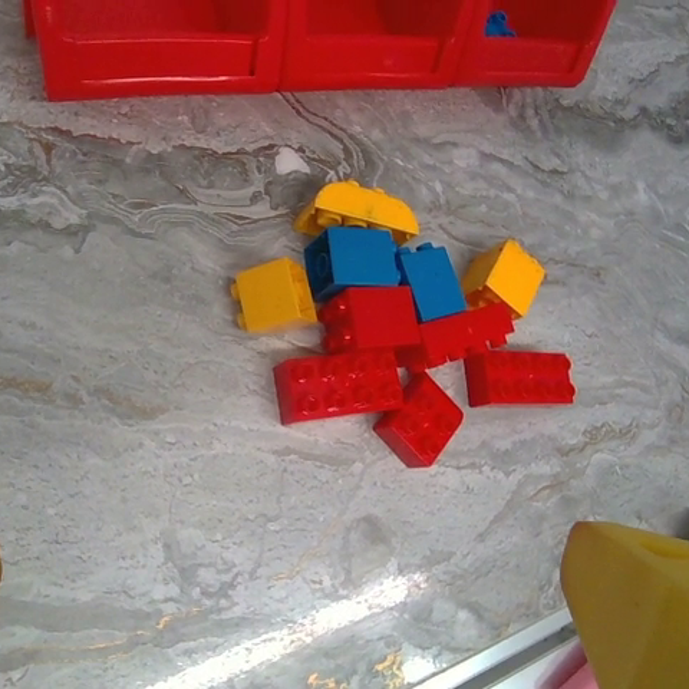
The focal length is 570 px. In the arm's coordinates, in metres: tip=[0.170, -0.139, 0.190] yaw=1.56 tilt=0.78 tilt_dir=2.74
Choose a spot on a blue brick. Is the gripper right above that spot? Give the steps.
Blue brick: pixel (498, 23)
Going straight down, the gripper lands at: (138, 520)
Gap right in the image ≈ 0.222 m
Gap up in the image ≈ 0.327 m
Image right, in the arm's axes = (cos(yaw), sin(yaw)) = (cos(1.56), sin(1.56)) = (0.011, 1.000)
Image up, in the arm's axes = (-sin(yaw), cos(yaw)) = (-1.000, 0.011)
Move = gap right * image right + gap up * image up = 0.222 * (0.011, 1.000) + 0.327 * (-1.000, 0.011) = (-0.325, 0.226) m
New position = tip + move = (0.170, -0.139) + (-0.325, 0.226) = (-0.155, 0.087) m
Length of the move = sqrt((-0.325)^2 + 0.226^2) = 0.396 m
Lined up (within 0.02 m)? 0.396 >= 0.02, so no
